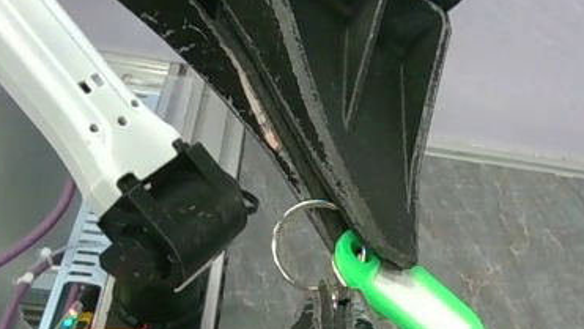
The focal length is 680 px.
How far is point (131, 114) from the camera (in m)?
0.427
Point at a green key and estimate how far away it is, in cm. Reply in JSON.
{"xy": [408, 295], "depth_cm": 16.8}
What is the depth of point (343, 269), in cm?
16.5
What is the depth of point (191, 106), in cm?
69.8
